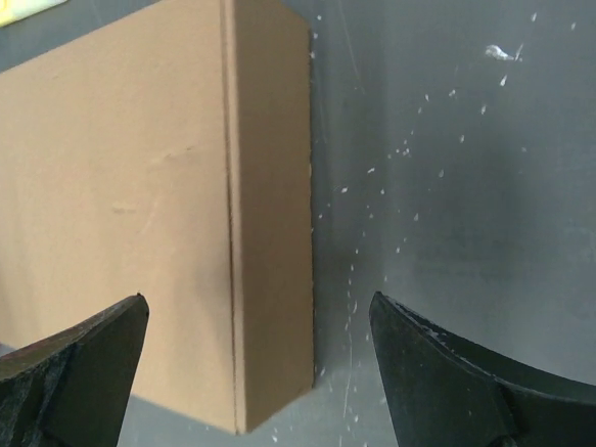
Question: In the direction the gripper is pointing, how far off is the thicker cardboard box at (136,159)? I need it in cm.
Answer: Around 7 centimeters forward.

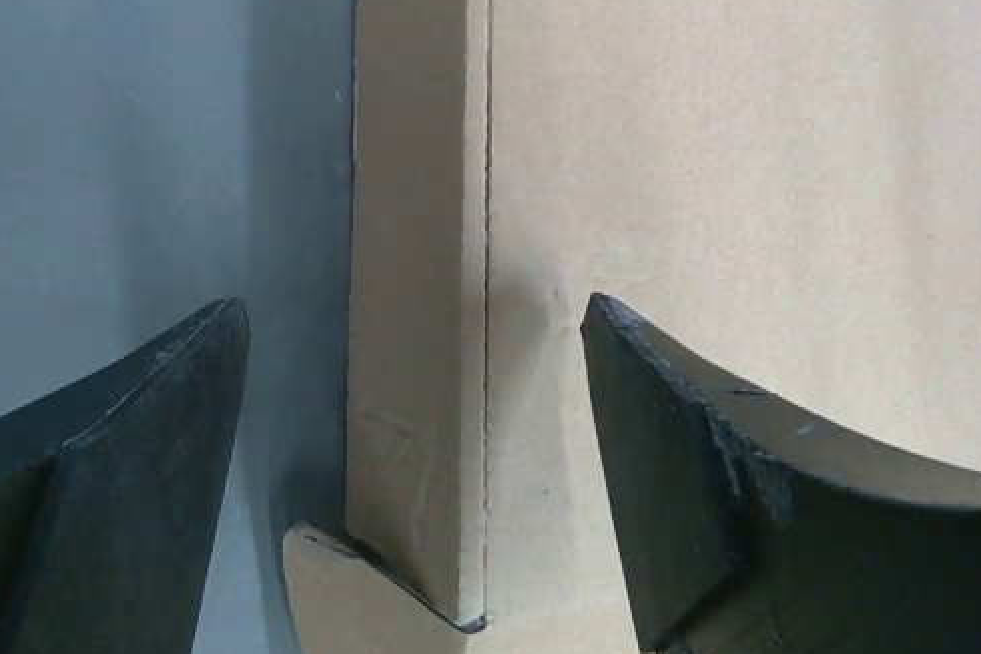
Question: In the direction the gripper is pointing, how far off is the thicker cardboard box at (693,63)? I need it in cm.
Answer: Around 6 centimeters forward.

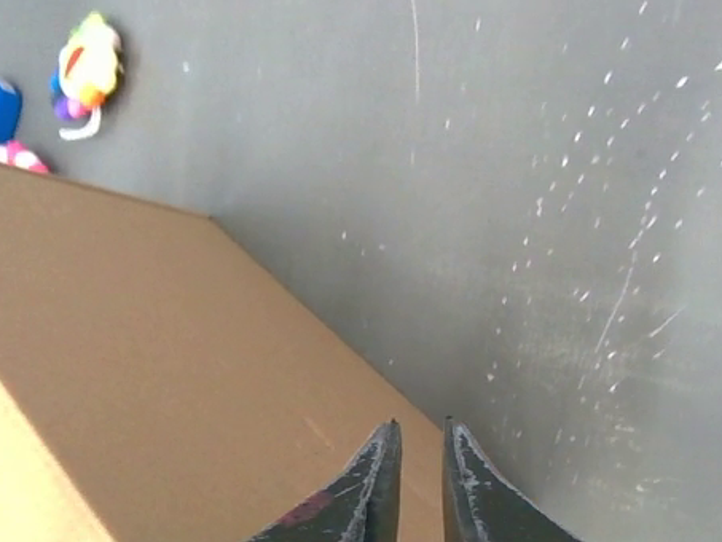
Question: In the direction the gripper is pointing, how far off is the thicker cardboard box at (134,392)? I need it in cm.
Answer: Around 3 centimeters forward.

